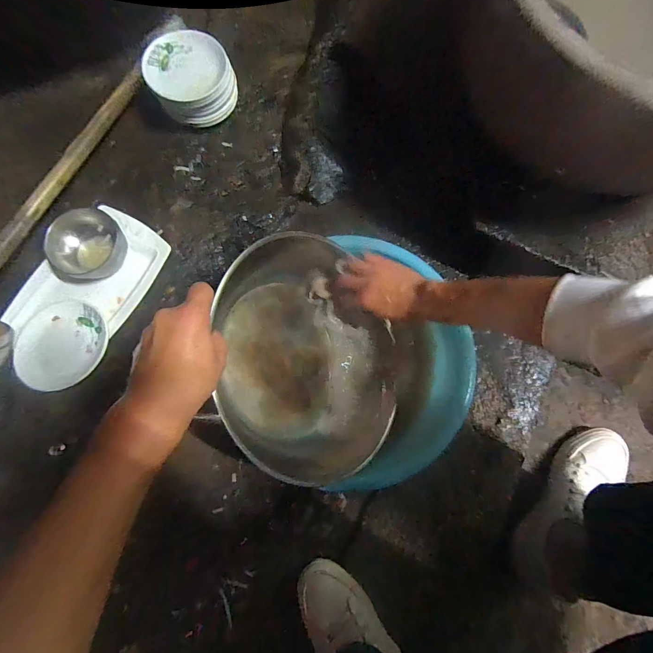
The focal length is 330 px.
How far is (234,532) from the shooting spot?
0.556 meters

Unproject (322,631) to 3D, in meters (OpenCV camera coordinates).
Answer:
(-0.006, 0.437, 0.470)

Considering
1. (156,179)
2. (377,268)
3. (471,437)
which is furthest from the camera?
(156,179)

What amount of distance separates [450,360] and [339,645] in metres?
0.435

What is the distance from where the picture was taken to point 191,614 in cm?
48.8

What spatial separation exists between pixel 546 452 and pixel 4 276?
1001mm

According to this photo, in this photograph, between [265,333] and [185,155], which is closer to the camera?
[265,333]

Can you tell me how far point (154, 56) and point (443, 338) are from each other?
0.715 meters

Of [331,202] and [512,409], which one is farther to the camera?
[331,202]

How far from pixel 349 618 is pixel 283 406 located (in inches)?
12.19

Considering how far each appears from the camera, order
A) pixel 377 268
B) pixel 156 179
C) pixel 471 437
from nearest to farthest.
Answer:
pixel 377 268, pixel 471 437, pixel 156 179

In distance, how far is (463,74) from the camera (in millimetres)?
562

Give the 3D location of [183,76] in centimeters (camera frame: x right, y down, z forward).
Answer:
(-25.5, -44.8, 58.2)

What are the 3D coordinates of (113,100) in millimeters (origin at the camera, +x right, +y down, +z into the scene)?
(-410, -434, 626)

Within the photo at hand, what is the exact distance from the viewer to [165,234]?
0.599 m

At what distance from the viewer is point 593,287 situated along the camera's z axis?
28.5 cm

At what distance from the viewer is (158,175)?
62.0 centimetres

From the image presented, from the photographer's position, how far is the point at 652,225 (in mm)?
551

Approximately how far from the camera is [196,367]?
0.282m

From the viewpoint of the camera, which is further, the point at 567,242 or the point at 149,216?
the point at 149,216

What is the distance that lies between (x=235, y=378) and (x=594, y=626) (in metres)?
0.697

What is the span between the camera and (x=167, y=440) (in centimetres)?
24.5

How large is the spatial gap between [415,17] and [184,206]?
0.544 m
